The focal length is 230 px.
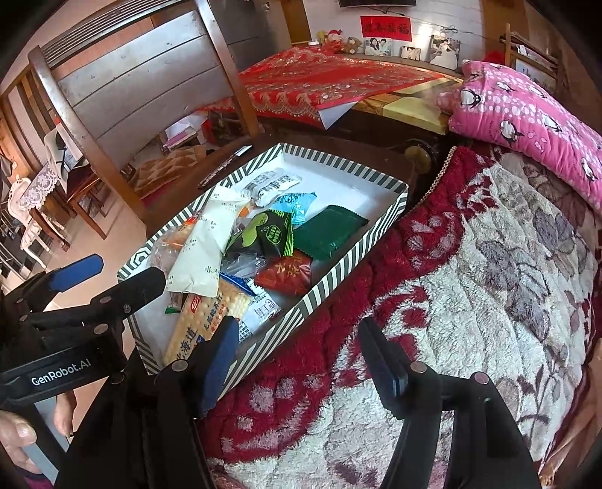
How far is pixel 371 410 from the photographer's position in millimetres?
159

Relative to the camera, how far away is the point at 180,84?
0.323m

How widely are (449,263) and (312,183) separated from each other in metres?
0.211

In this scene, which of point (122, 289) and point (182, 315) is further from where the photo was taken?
point (182, 315)

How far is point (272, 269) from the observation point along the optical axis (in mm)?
209

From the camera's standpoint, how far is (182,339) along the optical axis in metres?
0.183

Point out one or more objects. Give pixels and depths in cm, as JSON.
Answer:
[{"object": "red-and-white floral blanket", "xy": [470, 282], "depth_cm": 19.5}]

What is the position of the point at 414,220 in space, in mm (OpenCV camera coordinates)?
(154, -52, 274)

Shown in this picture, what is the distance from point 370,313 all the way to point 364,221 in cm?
10.1

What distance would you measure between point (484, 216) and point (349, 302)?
0.232 metres

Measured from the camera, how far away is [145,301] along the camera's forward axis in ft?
0.356

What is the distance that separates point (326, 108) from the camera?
20.03 inches

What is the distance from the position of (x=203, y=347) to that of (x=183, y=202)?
37.0 centimetres

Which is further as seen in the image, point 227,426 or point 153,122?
point 153,122

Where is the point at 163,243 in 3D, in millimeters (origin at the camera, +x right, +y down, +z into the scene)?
(-170, -20, 257)

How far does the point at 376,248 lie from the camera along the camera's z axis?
26.4cm

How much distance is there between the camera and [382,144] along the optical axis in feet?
1.818

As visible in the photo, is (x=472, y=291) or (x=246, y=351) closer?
(x=246, y=351)
